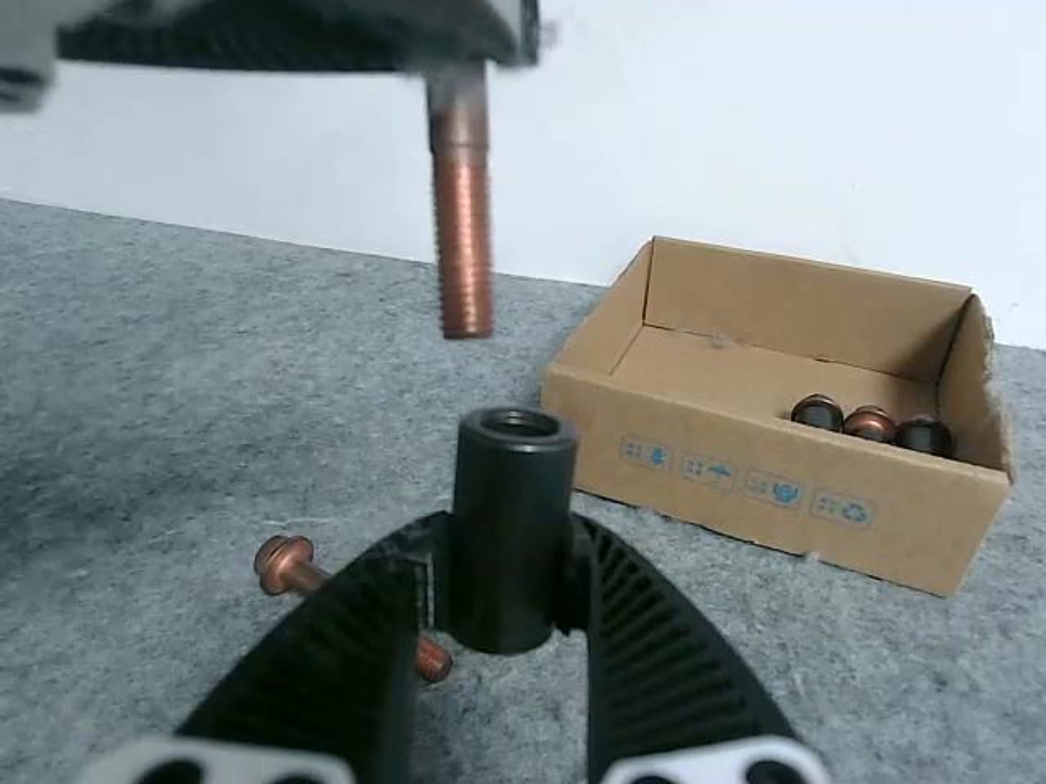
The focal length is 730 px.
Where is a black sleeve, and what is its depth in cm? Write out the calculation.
Location: (512, 523)
Edge pixels: (479, 651), (532, 410)
Apparent size = sqrt((532 - 479)**2 + (651 - 410)**2) = 247 px
True size ~ 3.9 cm
Depth = focal length * true size / apparent size = 730 * 3.9 / 247 = 11.5 cm
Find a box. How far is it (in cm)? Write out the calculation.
Location: (916, 523)
Edge pixels: (573, 333), (1008, 457)
Apparent size = sqrt((1008 - 573)**2 + (457 - 333)**2) = 452 px
True size ~ 15.7 cm
Depth = focal length * true size / apparent size = 730 * 15.7 / 452 = 25.4 cm
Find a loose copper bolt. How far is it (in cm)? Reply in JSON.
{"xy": [288, 564], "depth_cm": 24.2}
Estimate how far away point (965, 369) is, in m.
0.32
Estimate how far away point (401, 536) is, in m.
0.11
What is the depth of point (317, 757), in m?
0.07
